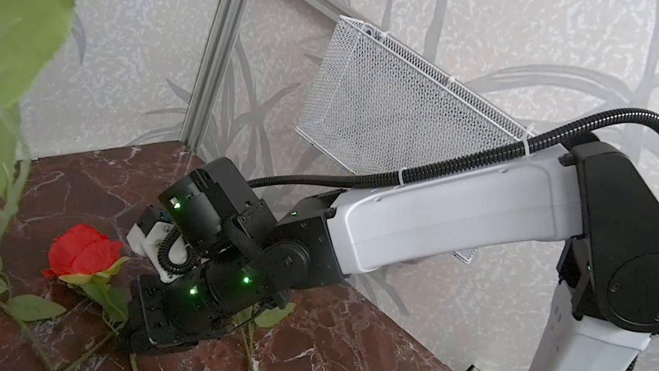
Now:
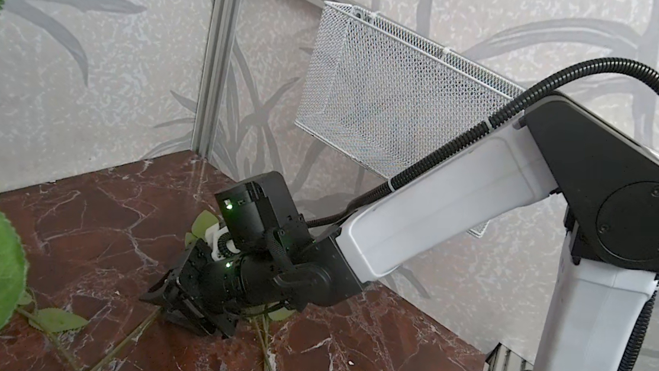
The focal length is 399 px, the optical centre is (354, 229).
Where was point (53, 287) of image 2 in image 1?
[31, 273]
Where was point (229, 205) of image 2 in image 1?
moved
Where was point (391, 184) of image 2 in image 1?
moved
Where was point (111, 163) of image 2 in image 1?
[96, 145]
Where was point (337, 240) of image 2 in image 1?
moved
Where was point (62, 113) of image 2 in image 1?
[52, 89]
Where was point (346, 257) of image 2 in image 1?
moved
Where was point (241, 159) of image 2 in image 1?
[231, 156]
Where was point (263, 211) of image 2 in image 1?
moved
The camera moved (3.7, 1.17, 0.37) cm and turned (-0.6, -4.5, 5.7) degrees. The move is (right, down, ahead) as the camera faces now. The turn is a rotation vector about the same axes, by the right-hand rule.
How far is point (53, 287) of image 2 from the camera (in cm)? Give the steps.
In image 1: (31, 273)
Lens distortion: small
With the camera's turn undone = (31, 273) rotated by (0.6, 4.5, -5.7) degrees = (86, 295)
Parallax in x = 86 - 53 = 33 px
Pixels from centre = 86 - 354 = -268 px
Depth = (focal length * move right - pixels from centre * move ahead) / parallax = (399 * 3.7 - (-268) * 0.37) / 33 = (1476.3 - (-99.16)) / 33 = 1575.46 / 33 = 47.7 cm
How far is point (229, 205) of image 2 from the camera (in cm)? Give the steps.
In image 1: it moved, so can't triangulate
Estimated depth ~ 38.7 cm
